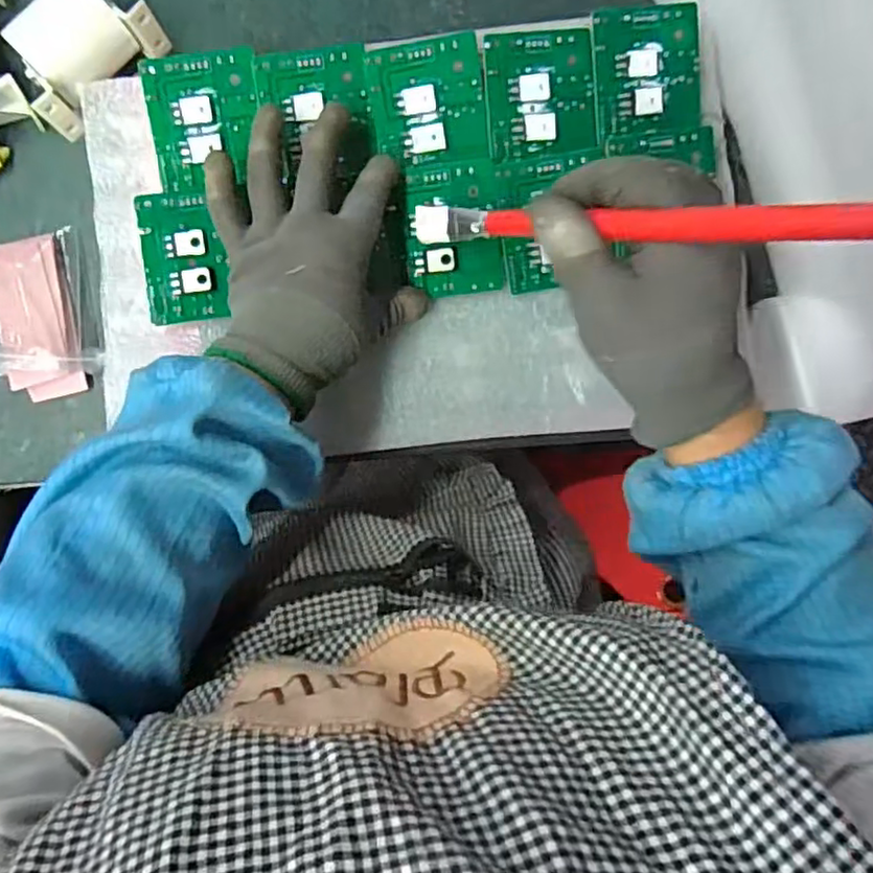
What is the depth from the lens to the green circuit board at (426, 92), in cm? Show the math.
Opposite edges: (422, 37), (436, 164)
Actual size across the line of sight ~ 8.1 cm
Apparent size = sqrt((436 - 422)**2 + (164 - 37)**2) = 128 px
Focal length ~ 690 px
Distance from the camera = focal length * actual size / apparent size = 690 * 8.1 / 128 = 43.7 cm
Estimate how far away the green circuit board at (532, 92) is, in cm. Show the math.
Opposite edges: (534, 27), (546, 155)
Actual size across the line of sight ~ 8.2 cm
Apparent size = sqrt((546 - 534)**2 + (155 - 27)**2) = 129 px
Distance from the camera = focal length * actual size / apparent size = 690 * 8.2 / 129 = 43.9 cm
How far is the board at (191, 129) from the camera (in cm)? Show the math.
Opposite edges: (200, 52), (199, 194)
Actual size across the line of sight ~ 9.2 cm
Apparent size = sqrt((200 - 199)**2 + (194 - 52)**2) = 142 px
Distance from the camera = focal length * actual size / apparent size = 690 * 9.2 / 142 = 44.7 cm
